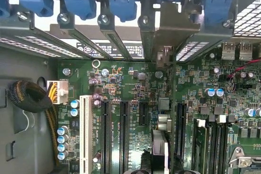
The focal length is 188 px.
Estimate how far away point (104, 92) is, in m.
0.20
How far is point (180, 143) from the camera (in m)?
0.20
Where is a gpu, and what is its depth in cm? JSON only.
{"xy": [160, 158], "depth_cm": 12.4}
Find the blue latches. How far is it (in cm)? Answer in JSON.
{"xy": [122, 1], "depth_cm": 8.1}
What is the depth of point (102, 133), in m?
0.21
